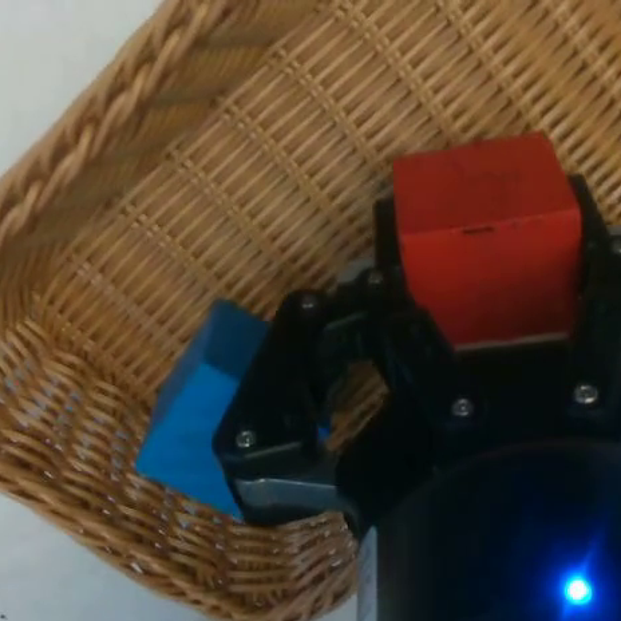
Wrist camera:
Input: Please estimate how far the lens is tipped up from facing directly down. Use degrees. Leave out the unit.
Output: 28
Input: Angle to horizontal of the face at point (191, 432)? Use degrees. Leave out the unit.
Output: 3
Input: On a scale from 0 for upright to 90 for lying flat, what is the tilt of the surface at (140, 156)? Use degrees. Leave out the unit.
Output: 23
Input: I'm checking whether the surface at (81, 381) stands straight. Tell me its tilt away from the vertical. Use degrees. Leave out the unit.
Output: 27
